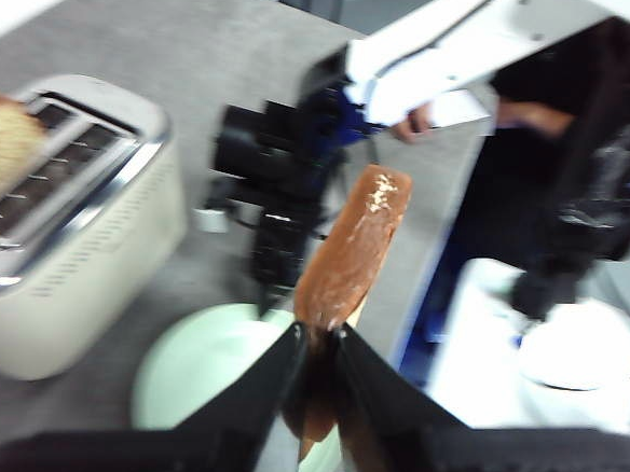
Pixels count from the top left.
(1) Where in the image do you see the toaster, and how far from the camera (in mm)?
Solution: x=76, y=257, 409 mm
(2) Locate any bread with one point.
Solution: x=355, y=247
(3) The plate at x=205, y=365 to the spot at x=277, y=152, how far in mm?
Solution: 236
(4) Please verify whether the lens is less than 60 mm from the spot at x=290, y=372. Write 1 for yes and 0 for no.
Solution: 0
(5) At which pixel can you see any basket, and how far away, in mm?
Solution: not in the image
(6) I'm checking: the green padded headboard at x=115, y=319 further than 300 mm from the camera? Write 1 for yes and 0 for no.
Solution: green padded headboard not visible
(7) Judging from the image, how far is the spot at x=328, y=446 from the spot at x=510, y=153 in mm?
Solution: 848
